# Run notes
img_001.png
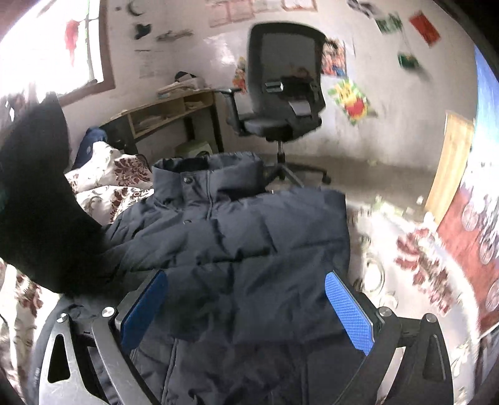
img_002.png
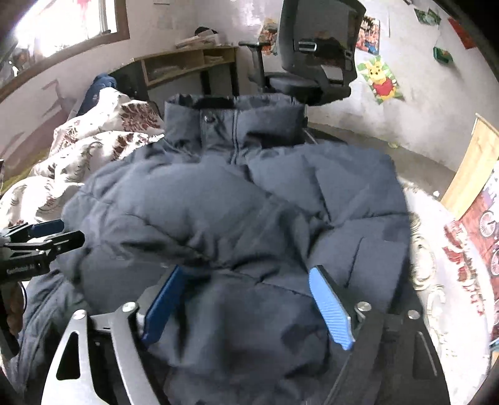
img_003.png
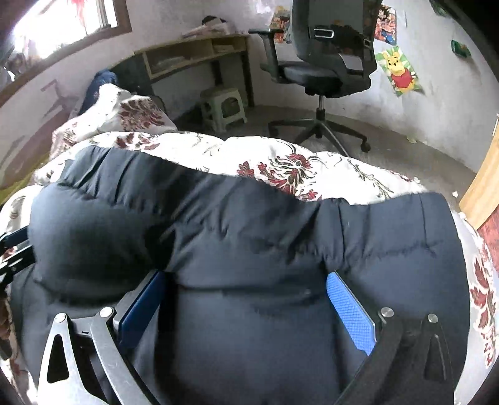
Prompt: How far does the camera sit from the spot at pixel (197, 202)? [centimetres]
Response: About 14.3cm

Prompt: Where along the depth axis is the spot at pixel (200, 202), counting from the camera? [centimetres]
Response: About 14.3cm

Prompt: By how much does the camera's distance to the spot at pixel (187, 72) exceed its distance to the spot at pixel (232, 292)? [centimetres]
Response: About 101.7cm

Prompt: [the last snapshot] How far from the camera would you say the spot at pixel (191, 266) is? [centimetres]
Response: About 12.4cm

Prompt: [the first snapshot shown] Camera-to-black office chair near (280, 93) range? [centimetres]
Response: About 71.1cm

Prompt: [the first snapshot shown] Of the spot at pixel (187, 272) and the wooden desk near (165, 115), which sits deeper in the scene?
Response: The wooden desk near (165, 115)

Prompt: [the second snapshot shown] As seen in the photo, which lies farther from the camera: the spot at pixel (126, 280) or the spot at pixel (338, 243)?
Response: The spot at pixel (338, 243)

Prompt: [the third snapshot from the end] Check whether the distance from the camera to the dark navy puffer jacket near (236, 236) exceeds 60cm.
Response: No

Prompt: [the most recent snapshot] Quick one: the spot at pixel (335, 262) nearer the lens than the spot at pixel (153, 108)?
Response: Yes

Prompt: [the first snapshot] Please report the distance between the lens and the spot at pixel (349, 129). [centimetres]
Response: About 137.8cm

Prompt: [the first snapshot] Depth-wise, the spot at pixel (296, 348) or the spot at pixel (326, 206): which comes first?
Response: The spot at pixel (296, 348)

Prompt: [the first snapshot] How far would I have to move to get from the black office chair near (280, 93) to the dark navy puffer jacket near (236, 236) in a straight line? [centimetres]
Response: About 75.4cm

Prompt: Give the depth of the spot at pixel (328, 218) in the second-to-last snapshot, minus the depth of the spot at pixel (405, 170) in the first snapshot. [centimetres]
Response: -115.1cm

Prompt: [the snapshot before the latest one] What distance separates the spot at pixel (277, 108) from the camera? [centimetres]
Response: About 25.8cm

